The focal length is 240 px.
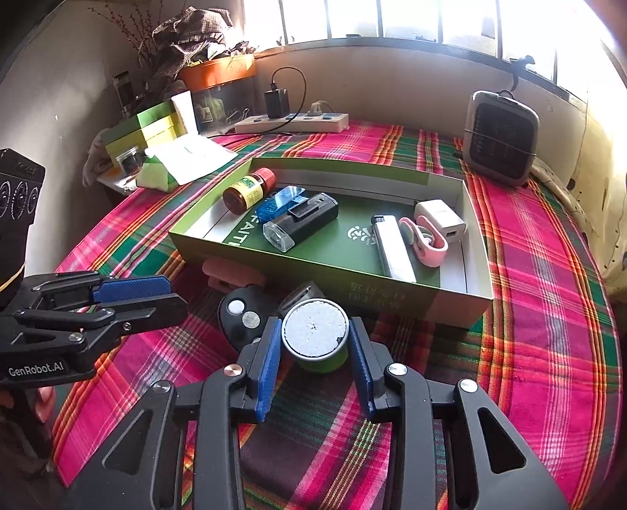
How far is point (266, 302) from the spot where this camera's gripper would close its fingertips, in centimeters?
3.6

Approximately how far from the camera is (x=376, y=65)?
0.413m

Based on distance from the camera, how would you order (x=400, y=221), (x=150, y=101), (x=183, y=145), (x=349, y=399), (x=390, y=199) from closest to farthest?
1. (x=349, y=399)
2. (x=400, y=221)
3. (x=390, y=199)
4. (x=183, y=145)
5. (x=150, y=101)

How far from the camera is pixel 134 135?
0.431 m

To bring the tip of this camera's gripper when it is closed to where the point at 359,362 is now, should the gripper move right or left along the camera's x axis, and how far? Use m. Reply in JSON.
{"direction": "right", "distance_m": 0.018}

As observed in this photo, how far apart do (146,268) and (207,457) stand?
0.737 feet

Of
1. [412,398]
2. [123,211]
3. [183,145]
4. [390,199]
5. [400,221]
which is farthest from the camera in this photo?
[183,145]

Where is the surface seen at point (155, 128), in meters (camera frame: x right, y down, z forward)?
(-0.401, -0.347, 0.450)

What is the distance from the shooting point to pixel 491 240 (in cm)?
19.0

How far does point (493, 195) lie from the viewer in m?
0.247

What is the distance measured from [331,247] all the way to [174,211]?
220 millimetres

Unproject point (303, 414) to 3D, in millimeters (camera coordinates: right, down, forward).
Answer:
(-4, 83, 115)

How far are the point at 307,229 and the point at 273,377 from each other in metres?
0.136

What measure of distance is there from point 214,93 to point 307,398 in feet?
2.362

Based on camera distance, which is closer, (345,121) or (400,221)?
(400,221)

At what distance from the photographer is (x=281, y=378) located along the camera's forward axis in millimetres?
130

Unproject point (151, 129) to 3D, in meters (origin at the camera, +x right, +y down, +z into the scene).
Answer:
(-0.407, -0.340, 0.439)

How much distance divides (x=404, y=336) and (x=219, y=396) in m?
0.116

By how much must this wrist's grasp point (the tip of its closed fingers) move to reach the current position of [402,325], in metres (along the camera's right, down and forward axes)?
(0.058, 0.004, 0.017)

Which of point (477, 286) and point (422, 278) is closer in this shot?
point (477, 286)

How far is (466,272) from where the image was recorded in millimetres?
164

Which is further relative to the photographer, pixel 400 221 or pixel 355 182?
pixel 355 182

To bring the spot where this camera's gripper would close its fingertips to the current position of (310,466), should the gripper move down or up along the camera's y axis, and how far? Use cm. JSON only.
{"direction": "down", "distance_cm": 6.9}

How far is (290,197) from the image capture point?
230 mm

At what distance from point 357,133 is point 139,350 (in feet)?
1.574

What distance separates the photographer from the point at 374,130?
42.8cm

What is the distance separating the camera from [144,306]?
0.346ft
